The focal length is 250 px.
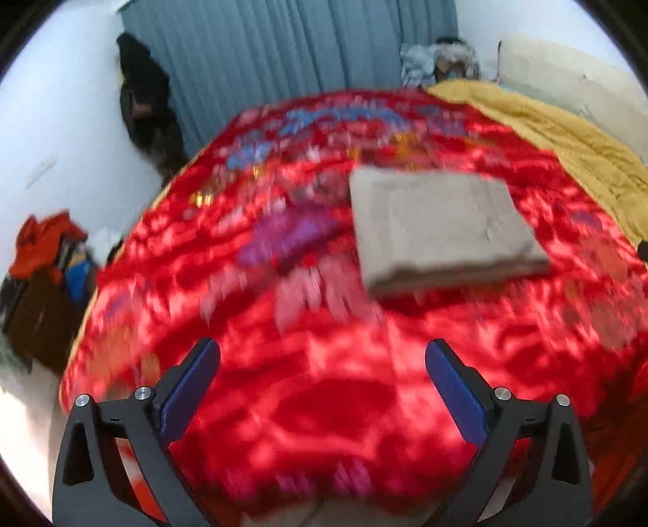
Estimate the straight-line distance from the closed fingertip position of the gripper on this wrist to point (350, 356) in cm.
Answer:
11.3

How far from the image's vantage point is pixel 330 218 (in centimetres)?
38.9

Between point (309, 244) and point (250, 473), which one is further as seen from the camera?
point (309, 244)

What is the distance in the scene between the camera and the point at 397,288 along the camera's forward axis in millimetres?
262

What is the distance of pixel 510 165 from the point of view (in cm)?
45.3

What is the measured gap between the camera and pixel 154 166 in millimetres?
1807

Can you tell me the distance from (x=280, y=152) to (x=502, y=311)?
63.5 centimetres

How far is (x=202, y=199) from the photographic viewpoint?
0.535m

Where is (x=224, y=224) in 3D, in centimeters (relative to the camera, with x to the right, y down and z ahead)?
(-18.1, -8.5, 43.6)

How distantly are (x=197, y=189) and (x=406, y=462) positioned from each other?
2.278 ft

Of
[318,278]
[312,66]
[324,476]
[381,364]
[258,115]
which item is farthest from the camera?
[312,66]

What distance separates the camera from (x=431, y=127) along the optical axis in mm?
648

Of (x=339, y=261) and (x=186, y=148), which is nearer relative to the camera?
(x=339, y=261)

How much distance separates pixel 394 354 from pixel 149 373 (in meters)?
0.283

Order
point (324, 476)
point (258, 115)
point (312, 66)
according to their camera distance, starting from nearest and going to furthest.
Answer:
point (324, 476) → point (258, 115) → point (312, 66)

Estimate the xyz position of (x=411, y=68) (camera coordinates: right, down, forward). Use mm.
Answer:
(756, -1692, 1492)

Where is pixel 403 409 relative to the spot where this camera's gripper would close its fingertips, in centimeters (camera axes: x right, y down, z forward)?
(7.2, 8.7, 5.5)

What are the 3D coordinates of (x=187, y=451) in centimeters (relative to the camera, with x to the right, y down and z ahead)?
(-13.1, 17.7, 17.0)

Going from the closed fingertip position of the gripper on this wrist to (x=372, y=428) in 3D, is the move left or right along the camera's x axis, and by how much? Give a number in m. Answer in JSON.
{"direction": "right", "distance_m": 0.043}

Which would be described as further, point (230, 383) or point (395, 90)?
point (395, 90)

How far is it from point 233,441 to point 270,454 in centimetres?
3.9

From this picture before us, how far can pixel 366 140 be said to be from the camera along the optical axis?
60.3cm

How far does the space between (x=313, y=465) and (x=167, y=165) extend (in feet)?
8.256

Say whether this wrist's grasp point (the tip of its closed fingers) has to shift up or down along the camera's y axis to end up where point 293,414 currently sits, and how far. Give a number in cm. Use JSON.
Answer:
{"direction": "down", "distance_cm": 9.4}

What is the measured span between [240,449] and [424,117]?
3.305 feet

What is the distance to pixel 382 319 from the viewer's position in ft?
0.831

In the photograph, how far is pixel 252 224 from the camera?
1.370 feet
